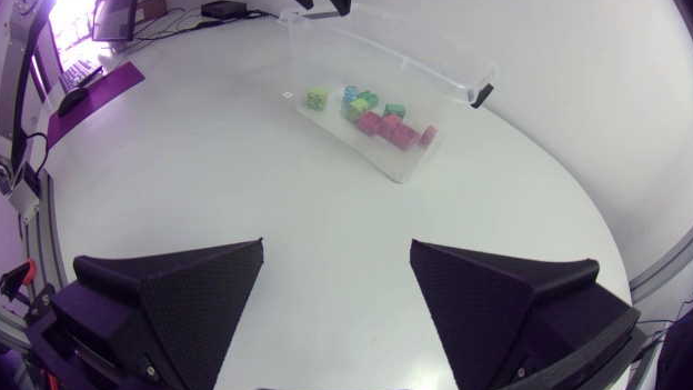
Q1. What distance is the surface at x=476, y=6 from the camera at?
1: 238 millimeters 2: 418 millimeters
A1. 2

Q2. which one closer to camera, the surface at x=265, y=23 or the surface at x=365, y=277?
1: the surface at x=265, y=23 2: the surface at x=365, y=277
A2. 2

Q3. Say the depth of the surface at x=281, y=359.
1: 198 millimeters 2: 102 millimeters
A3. 1

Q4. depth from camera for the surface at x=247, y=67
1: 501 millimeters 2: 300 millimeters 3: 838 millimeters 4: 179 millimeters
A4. 1

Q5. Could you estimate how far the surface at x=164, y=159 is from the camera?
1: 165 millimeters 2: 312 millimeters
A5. 2

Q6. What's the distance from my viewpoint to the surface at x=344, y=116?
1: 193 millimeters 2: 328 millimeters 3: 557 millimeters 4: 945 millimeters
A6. 2

